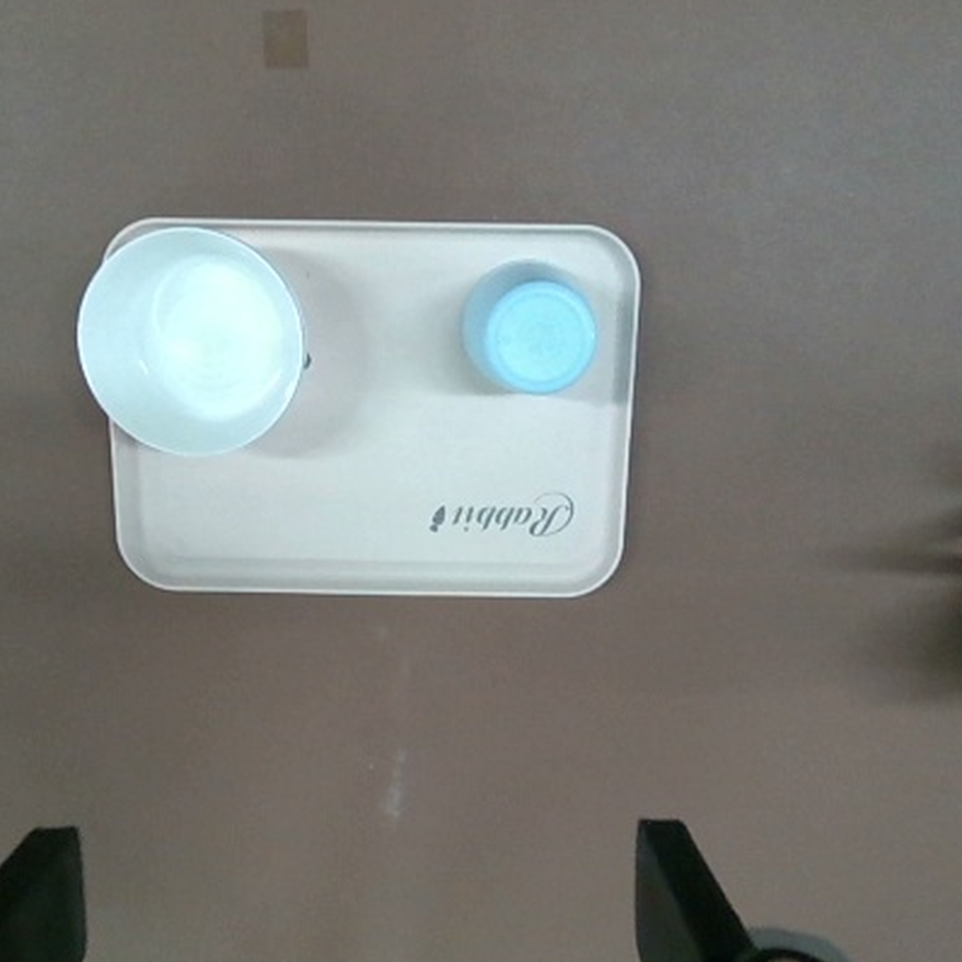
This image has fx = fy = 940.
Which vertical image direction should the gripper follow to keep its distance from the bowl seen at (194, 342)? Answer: Down
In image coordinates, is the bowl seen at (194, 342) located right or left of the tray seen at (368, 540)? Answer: Left
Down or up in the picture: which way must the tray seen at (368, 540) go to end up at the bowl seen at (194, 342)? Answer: Up
